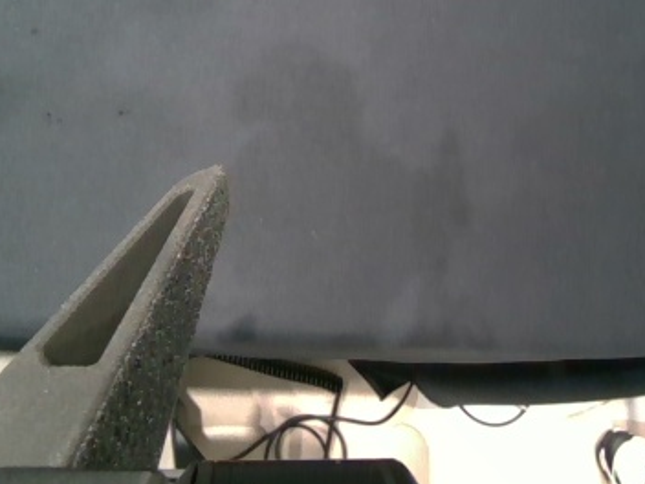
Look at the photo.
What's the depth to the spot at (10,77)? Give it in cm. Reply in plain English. Close to 30.3 centimeters.
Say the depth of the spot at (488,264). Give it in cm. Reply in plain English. About 31.5 centimeters.
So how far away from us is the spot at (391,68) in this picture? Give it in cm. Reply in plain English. It's roughly 32.7 centimeters from the lens.
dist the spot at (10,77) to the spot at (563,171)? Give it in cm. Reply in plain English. That's roughly 29.2 centimeters.
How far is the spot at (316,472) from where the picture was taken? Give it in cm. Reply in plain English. The depth is 20.1 centimeters.
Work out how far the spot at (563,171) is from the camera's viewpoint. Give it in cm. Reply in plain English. I'd estimate 32.9 centimeters.
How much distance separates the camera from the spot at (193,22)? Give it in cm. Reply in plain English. About 31.8 centimeters from the camera.
